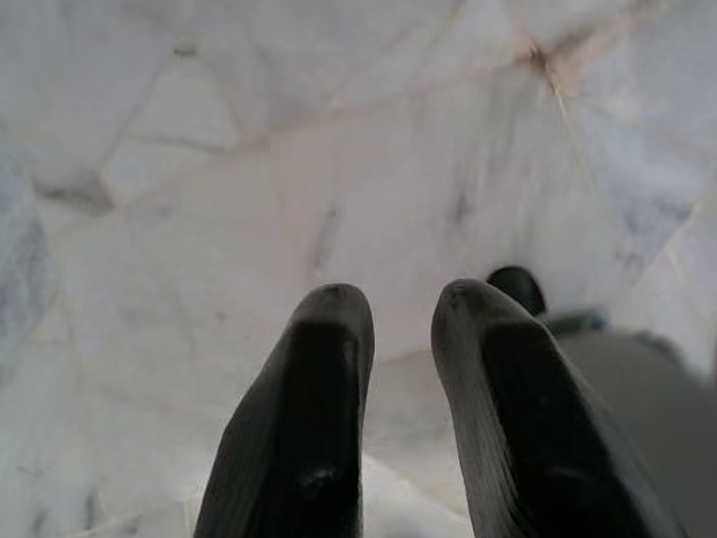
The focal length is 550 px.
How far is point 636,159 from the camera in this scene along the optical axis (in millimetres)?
674

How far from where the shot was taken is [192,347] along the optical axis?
2.389ft

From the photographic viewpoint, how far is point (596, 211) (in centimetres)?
67.3

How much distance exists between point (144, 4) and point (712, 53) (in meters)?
0.776

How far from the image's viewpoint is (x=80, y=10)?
2.719ft

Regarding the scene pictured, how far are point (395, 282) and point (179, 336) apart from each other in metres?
0.296

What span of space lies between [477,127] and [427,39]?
137mm

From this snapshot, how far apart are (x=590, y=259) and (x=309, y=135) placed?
15.43 inches

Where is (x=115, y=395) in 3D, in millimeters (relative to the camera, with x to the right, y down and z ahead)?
(-327, 170, 736)

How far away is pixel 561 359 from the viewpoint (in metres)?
0.072

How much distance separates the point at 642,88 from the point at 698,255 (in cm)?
22.0

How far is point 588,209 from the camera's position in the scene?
0.675 m

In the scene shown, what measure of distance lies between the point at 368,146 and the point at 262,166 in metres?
0.145

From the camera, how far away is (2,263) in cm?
77.2

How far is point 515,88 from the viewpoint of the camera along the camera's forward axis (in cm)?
69.8

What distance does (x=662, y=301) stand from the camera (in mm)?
656

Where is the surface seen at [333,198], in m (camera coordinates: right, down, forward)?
(-0.033, -0.091, 0.714)

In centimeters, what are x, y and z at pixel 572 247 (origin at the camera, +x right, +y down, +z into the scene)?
(26.3, -2.7, 67.2)

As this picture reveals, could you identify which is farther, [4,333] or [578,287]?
[4,333]
